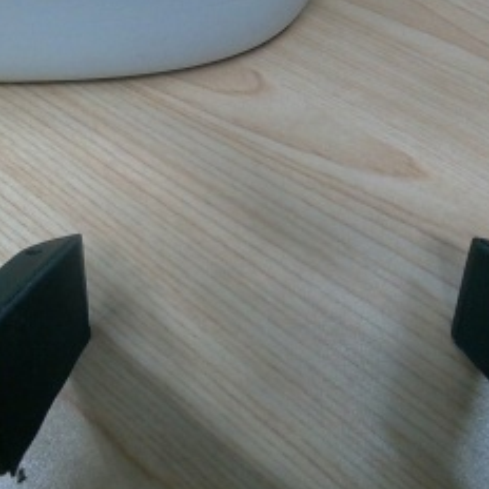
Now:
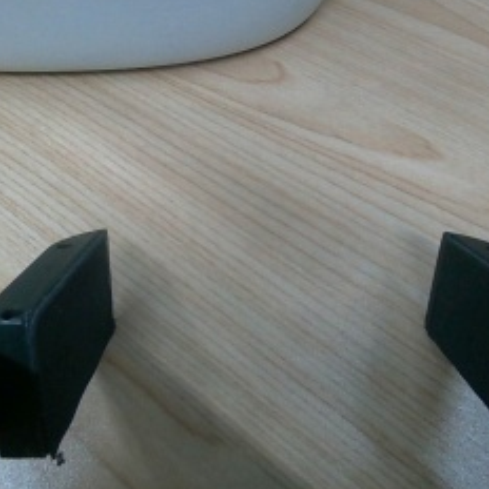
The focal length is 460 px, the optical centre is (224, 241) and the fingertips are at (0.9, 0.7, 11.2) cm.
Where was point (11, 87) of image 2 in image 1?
out of view
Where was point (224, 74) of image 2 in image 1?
[199, 85]
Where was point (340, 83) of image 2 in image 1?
[321, 94]
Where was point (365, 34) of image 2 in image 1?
[349, 41]
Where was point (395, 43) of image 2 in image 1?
[380, 51]
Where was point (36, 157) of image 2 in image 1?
out of view
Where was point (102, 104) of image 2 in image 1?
[69, 116]
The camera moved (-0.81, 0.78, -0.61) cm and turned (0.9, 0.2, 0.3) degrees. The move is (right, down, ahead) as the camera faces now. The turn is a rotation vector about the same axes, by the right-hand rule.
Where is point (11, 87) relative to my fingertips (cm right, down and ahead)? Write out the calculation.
In image 1: out of view, so can't triangulate
Estimated depth ≈ 14.1 cm
Right of the camera = (x - centre x) · depth / focal length = (11 - 224) · 14.1 / 460 = -6.5 cm
Down from the camera = (y - centre y) · depth / focal length = (87 - 241) · 14.1 / 460 = -4.7 cm
Offset = (right, down, depth) - fingertips = (-6.5, -4.7, 14.1) - (0.9, 0.7, 11.2) = (-7.4, -5.4, 2.9) cm
Between the fingers? no
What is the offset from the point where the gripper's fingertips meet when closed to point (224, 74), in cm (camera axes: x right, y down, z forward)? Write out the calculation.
In image 1: (199, 85)
Lens distortion: small
Without the rotation = (199, 85) rotated by (-0.9, -0.2, -0.3) degrees = (197, 93)
Disparity in x = 197 - 224 = -27 px
Pixels from centre = 197 - 224 = -27 px
Depth = (focal length · move right - pixels from centre · move ahead) / disparity = (460 · (-0.81) - (-27) · (-0.61)) / (-27) = (-372.6 - 16.47) / (-27) = -389.07 / (-27) = 14.4 cm
Right of the camera = (x - centre x) · depth / focal length = (224 - 224) · 14.4 / 460 = 0.0 cm
Down from the camera = (y - centre y) · depth / focal length = (74 - 241) · 14.4 / 460 = -5.2 cm
Offset = (right, down, depth) - fingertips = (0.0, -5.2, 14.4) - (0.9, 0.7, 11.2) = (-0.9, -5.9, 3.2) cm
Between the fingers? no
